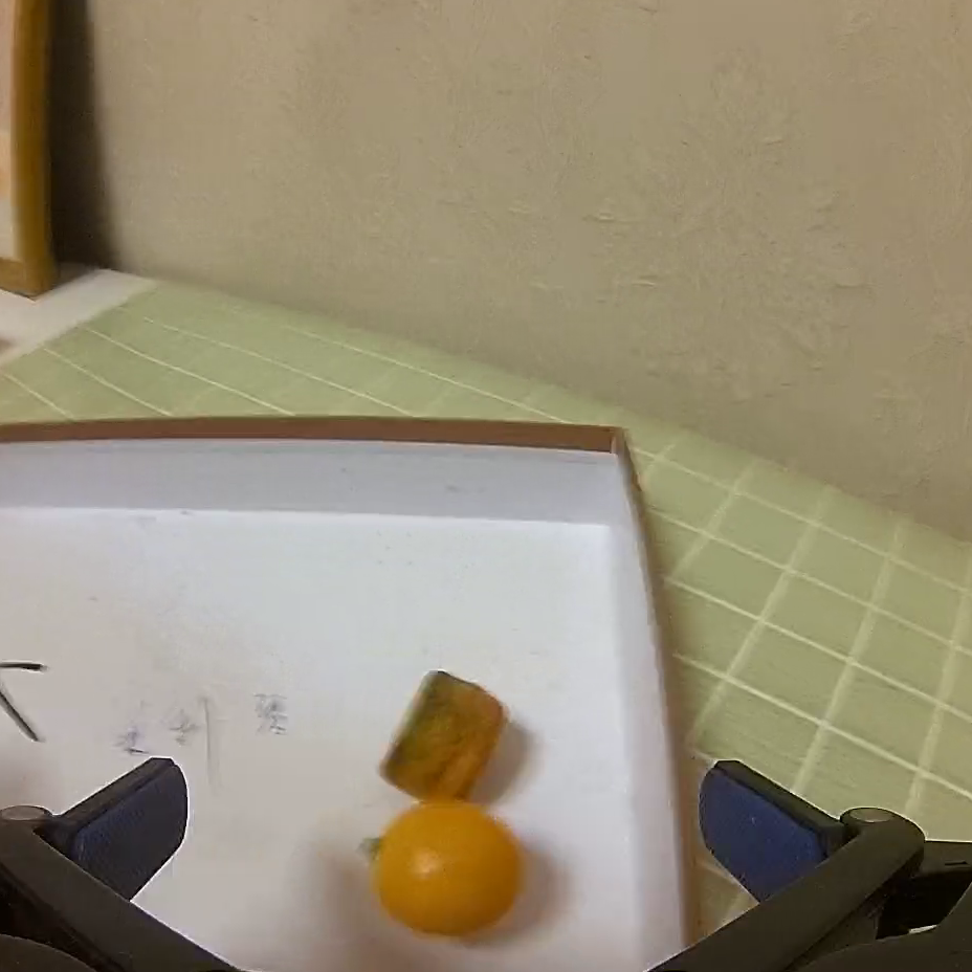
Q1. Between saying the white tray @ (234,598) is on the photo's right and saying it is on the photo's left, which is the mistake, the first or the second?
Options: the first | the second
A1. the first

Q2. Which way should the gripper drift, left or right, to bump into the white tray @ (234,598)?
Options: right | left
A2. left

